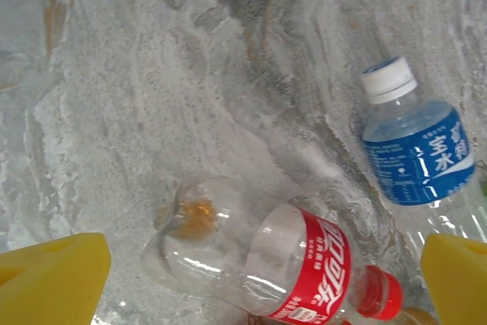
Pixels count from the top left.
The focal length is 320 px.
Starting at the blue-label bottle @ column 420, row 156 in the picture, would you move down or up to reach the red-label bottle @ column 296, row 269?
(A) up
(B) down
B
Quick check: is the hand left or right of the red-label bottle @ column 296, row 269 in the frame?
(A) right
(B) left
B
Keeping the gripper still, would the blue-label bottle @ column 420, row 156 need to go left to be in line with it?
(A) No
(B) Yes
B
